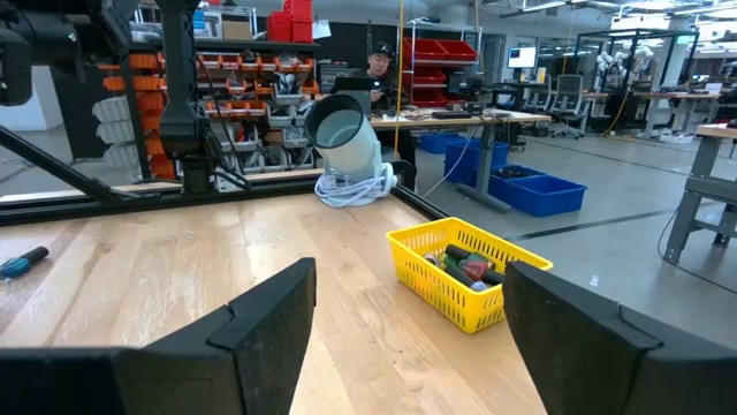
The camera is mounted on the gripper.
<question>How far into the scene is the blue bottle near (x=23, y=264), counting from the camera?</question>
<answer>449 mm.</answer>
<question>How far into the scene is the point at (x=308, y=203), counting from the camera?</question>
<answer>702 mm.</answer>
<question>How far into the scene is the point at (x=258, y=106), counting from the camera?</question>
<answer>2195 mm.</answer>
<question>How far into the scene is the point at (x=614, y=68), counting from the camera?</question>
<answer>4910 mm.</answer>
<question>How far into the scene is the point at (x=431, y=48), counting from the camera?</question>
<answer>4512 mm.</answer>
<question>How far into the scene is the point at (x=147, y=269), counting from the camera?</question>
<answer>465 mm.</answer>
